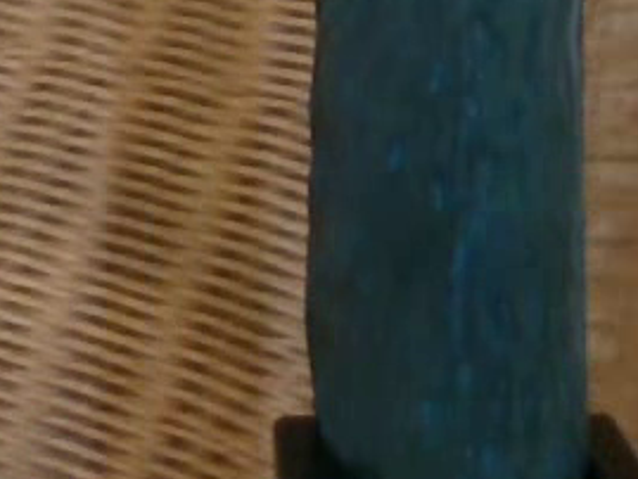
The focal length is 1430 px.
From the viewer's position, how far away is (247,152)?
380mm

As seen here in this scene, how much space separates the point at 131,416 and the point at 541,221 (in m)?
0.21

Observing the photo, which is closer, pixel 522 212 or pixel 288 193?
pixel 522 212

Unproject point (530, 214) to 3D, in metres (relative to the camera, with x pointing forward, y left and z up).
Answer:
(0.158, -0.023, 0.003)

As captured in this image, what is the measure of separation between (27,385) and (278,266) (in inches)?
2.79

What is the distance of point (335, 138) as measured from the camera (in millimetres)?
165

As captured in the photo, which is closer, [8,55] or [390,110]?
[390,110]

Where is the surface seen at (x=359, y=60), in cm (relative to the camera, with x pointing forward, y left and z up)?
(16.3, -0.5, 2.0)

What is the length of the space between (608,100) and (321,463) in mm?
240

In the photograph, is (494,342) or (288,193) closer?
(494,342)

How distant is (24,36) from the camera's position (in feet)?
1.28

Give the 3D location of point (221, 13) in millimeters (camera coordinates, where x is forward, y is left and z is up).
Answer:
(395, 27, 63)

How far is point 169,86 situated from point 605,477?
0.819 feet

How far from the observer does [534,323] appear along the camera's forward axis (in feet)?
0.52

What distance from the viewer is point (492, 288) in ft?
0.51

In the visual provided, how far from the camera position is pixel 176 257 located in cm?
37.0

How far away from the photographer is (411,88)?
15.9 cm

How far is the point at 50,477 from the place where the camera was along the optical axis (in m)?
0.35

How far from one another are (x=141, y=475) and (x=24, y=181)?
0.281 ft

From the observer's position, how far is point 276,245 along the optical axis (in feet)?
1.22

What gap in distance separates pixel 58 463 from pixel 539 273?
0.22m
